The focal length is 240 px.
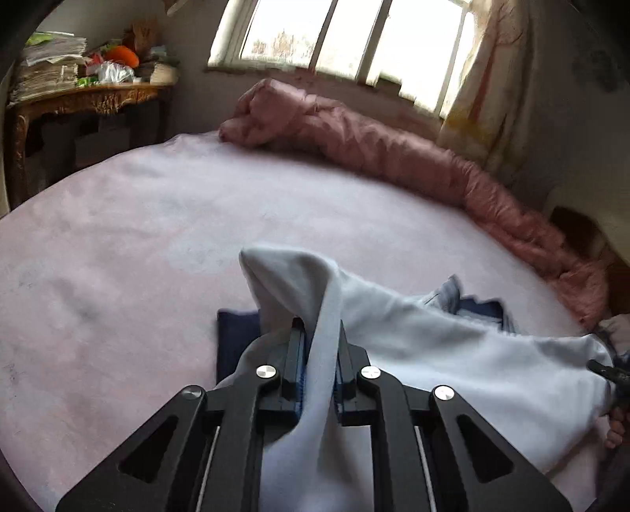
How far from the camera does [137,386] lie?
104 millimetres

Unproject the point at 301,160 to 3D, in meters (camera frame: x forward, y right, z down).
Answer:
(0.699, -0.038, -0.319)

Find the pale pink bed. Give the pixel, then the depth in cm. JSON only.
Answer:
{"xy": [130, 236], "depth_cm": 20.8}

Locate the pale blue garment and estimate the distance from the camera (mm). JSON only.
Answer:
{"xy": [453, 347], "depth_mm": 177}

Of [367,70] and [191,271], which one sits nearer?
[191,271]

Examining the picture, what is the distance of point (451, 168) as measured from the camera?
2.678 ft

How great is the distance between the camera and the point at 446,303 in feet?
0.79

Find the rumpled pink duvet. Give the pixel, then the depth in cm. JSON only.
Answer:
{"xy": [394, 154], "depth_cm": 75.3}

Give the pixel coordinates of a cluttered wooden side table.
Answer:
[87,99]

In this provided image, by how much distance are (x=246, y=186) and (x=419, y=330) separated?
14.21 inches

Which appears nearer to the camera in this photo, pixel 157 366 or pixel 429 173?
pixel 157 366

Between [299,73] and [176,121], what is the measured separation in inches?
27.45

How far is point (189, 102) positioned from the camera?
37.08 inches

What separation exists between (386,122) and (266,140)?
63.9 cm

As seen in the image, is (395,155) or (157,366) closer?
(157,366)

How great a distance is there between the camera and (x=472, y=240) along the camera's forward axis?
58.1 cm

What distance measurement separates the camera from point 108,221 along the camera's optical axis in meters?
0.21

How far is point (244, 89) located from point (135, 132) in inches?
26.32

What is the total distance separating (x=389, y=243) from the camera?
0.37 m

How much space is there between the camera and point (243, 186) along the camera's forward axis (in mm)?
401

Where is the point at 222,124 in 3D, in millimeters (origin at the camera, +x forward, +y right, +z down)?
(713, -321, -492)
